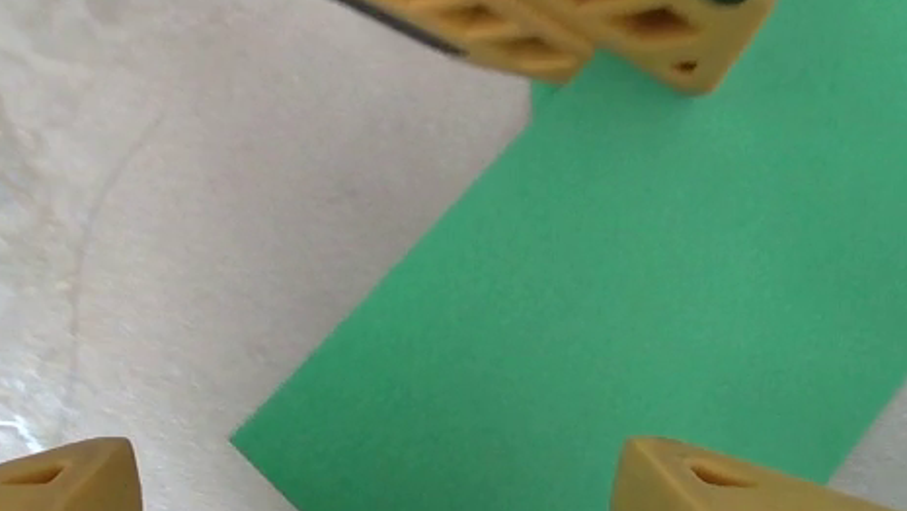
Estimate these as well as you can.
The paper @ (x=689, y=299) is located 5 cm from the end effector's fingertips.
